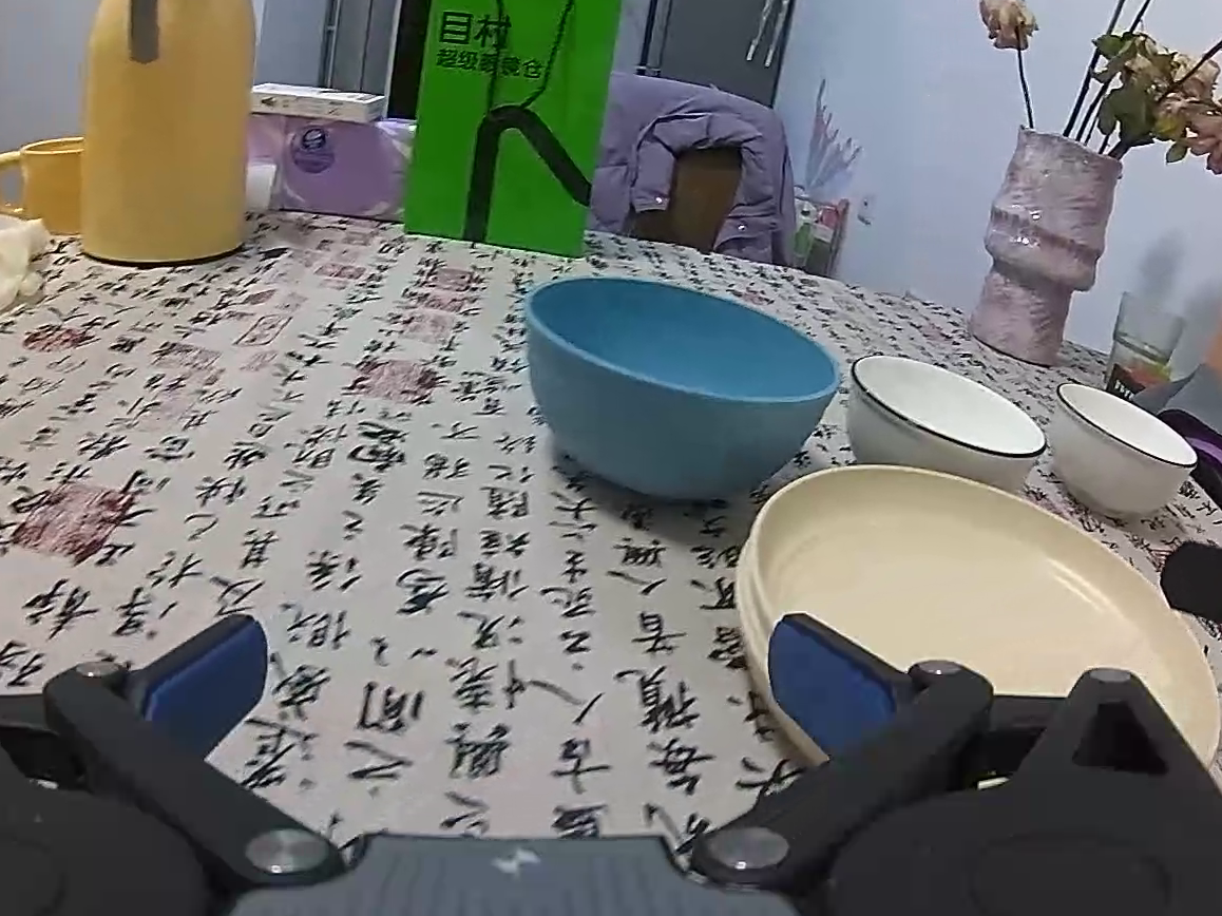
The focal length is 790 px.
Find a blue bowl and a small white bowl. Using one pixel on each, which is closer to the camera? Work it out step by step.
Blue bowl: at (679, 394), depth ≈ 29.3 cm
Small white bowl: at (924, 436), depth ≈ 33.6 cm
Depths: 29.3 < 33.6
Closer to the camera: blue bowl
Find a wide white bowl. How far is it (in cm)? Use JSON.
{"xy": [1124, 464], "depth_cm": 38.3}
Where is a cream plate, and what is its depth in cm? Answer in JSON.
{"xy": [919, 565], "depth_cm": 30.9}
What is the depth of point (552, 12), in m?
0.65
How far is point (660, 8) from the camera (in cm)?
291.7
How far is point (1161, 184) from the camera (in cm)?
83.9
